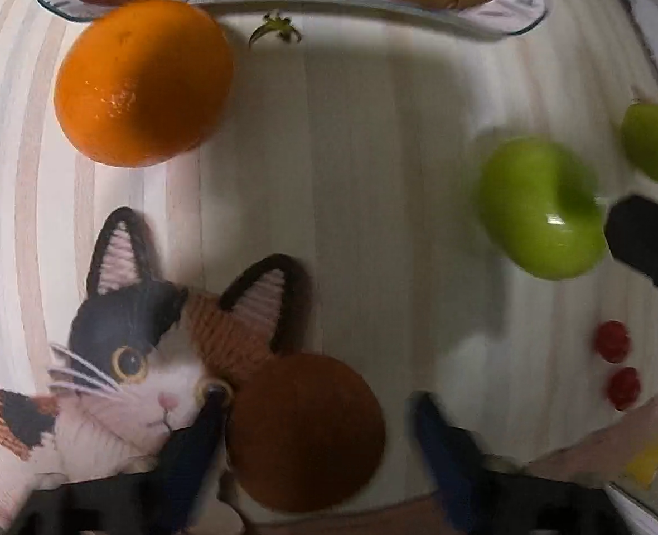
Report the point-to-point distance between the dark orange fruit near x=306, y=432 and the bright orange near x=142, y=83. I need it in mm. Format: JSON -> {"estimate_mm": 111}
Calculate the distance from the point at x=444, y=183 to the point at x=277, y=352. I need it in mm. Format: JSON -> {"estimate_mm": 99}
Estimate the distance between the camera and the dark orange fruit near x=306, y=432. I need it in mm. Format: JSON -> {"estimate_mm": 92}
Please tell me the depth of the bright orange near x=142, y=83 as seen from the camera. I need it in mm. Format: JSON -> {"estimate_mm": 74}
